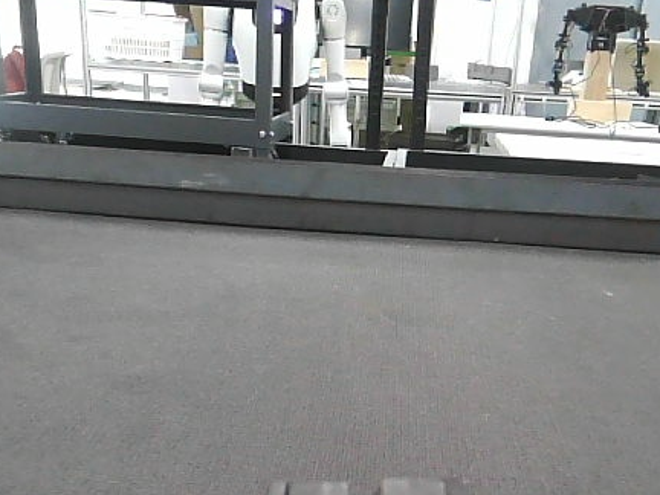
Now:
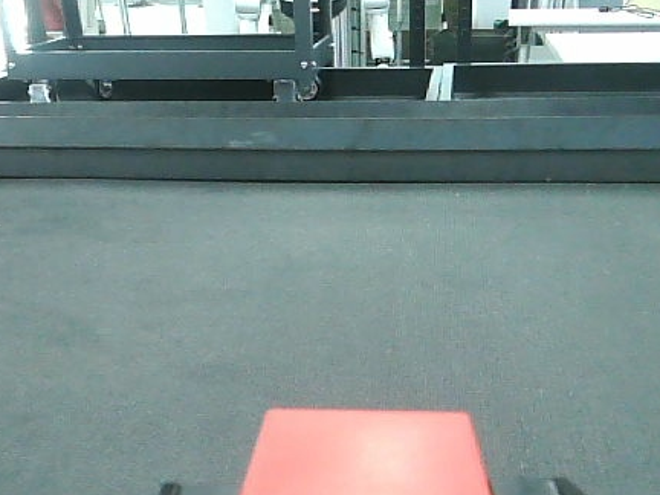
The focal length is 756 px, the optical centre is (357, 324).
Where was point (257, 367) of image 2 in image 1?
[189, 381]
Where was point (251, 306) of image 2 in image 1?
[188, 327]
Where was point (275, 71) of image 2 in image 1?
[234, 139]
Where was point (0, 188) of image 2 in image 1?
out of view
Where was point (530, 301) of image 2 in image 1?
[477, 338]
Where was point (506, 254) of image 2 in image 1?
[453, 298]
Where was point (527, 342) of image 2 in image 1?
[473, 373]
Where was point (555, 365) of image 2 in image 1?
[500, 394]
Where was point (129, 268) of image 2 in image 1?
[61, 287]
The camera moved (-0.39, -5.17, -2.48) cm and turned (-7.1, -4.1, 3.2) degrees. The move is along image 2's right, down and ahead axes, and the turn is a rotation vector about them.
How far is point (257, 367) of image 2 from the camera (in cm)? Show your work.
Same point in image 1: (189, 381)
Lens distortion: small
Corrected for the turn = (189, 381) rotated by (7.1, 4.1, -3.2) degrees = (246, 295)
Parallax in y = 295 - 367 = -72 px
Pixels from centre = 295 - 324 = -29 px
Depth = (focal length × move down - pixels from centre × move ahead) / parallax = (756 × (-5.17) - (-29) × (-2.48)) / (-72) = (-3908.52 - 71.92) / (-72) = -3980.44 / (-72) = 55.3 cm
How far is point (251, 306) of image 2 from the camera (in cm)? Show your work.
Same point in image 1: (188, 327)
Lens distortion: small
Corrected for the turn = (188, 327) rotated by (7.1, 4.1, -3.2) degrees = (241, 241)
Parallax in y = 241 - 306 = -65 px
Pixels from centre = 241 - 324 = -83 px
Depth = (focal length × move down - pixels from centre × move ahead) / parallax = (756 × (-5.17) - (-83) × (-2.48)) / (-65) = (-3908.52 - 205.84) / (-65) = -4114.36 / (-65) = 63.3 cm
